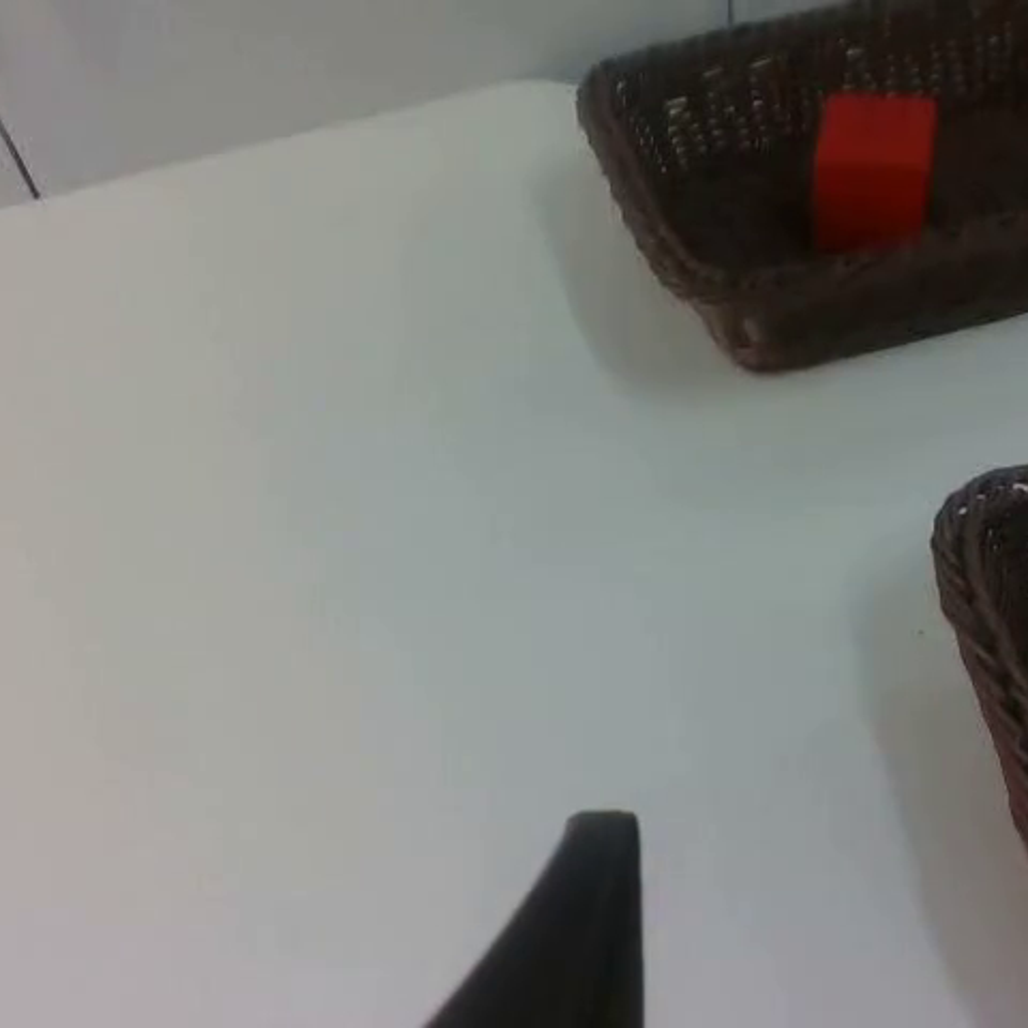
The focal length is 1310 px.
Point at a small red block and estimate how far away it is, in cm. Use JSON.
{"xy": [874, 150], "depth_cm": 56.6}
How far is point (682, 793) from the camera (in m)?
0.45
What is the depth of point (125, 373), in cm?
60.7
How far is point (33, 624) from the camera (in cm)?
51.4
